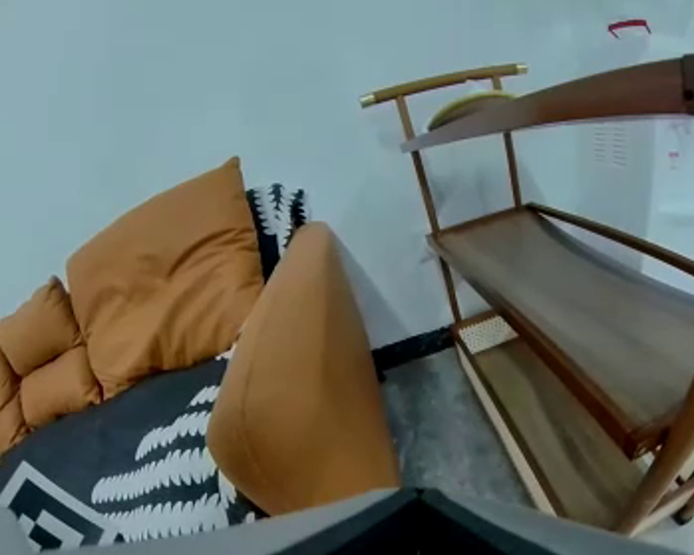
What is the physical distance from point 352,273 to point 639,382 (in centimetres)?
72.0

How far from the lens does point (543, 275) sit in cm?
38.7

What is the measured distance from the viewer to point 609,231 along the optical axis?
40.7 centimetres

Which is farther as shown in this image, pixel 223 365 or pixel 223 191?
pixel 223 191

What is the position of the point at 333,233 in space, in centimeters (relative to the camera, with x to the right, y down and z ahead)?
(-3.6, -11.2, 79.5)

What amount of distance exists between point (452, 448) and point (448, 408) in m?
0.12

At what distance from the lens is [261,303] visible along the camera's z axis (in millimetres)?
325

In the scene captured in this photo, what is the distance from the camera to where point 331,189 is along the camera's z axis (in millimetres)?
764

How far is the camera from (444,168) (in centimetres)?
74.8

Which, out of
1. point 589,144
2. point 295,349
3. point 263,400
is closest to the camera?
point 263,400

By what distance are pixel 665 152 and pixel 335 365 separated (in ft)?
2.53

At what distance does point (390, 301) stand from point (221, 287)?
0.47m

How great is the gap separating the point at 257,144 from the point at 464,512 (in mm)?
799

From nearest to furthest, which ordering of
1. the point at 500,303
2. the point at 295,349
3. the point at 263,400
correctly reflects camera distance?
the point at 263,400
the point at 295,349
the point at 500,303

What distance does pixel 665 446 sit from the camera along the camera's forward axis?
10.9 centimetres

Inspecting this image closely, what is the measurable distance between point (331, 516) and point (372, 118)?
77.9 centimetres

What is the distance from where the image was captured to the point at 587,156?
0.66m

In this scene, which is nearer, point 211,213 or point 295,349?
point 295,349

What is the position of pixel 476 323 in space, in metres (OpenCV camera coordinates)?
(0.350, 0.119, 0.764)

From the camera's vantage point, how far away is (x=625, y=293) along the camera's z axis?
0.28 metres

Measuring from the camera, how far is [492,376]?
0.70 metres

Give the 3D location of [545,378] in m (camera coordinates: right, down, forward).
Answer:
(0.498, 0.246, 0.620)

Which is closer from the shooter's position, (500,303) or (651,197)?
(500,303)
